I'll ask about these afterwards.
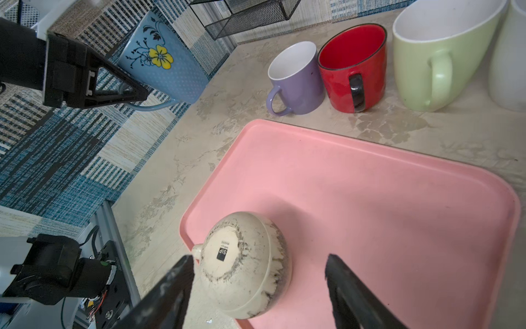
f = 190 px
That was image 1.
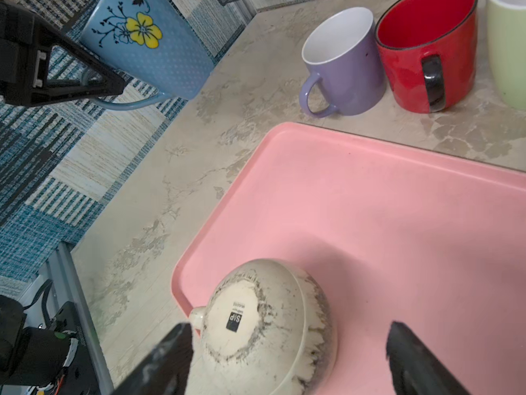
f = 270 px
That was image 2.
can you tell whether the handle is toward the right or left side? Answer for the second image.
Right

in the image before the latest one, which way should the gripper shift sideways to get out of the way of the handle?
Left

